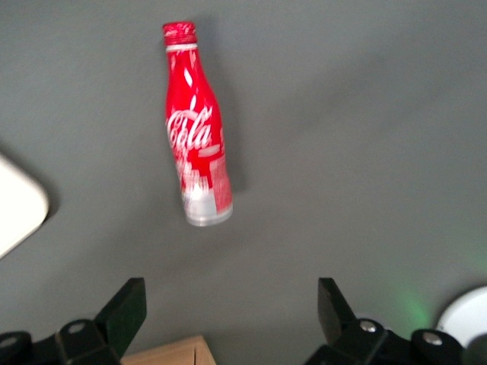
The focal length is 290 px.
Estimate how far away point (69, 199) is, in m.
0.322
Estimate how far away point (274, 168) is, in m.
0.344
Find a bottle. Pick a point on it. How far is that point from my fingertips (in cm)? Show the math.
Where the fingertips would meet: pixel (228, 283), depth ≈ 15.5 cm
Bottle: pixel (193, 119), depth ≈ 26.3 cm
Ahead = object depth - fingertip depth = 26.3 - 15.5 = 10.8 cm
Right of the fingertips ≈ -3.8 cm
Down from the fingertips ≈ -11.0 cm
Straight-line distance = sqrt(ahead^2 + right^2 + down^2) = sqrt(10.8^2 + (-3.8)^2 + (-11.0)^2) = 15.9 cm
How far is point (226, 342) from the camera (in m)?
0.434
